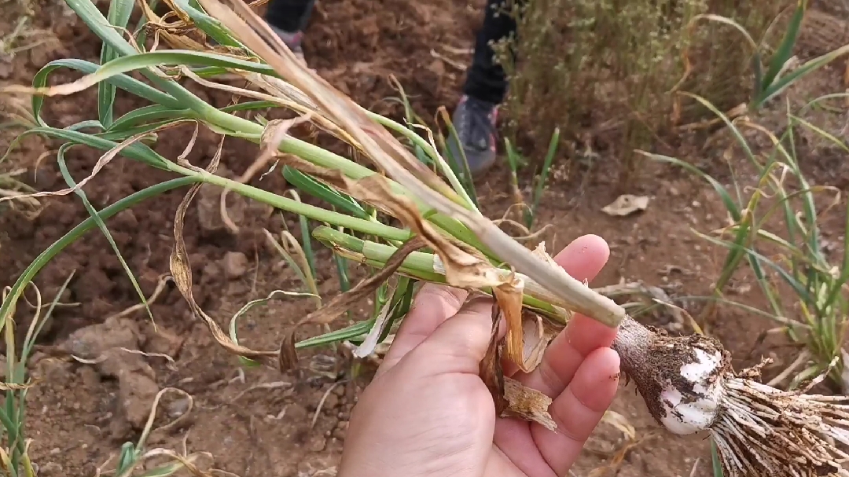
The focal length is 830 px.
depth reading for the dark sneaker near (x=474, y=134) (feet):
5
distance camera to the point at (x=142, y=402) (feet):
4
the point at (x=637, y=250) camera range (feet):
4
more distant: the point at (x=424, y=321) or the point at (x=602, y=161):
point at (x=602, y=161)
